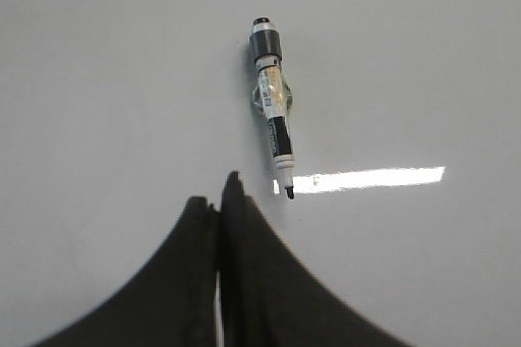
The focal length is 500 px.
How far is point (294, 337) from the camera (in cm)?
6.5
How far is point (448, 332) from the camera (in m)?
0.342
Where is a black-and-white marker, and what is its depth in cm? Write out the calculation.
Location: (273, 105)
Opposite edges: (261, 18), (289, 197)
Apparent size = √((289 - 261)² + (197 - 18)²) = 181 px
Physical size ≈ 13.4 cm
Depth = focal length · physical size / apparent size = 500 · 13.4 / 181 = 37.0 cm
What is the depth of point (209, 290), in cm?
8.0
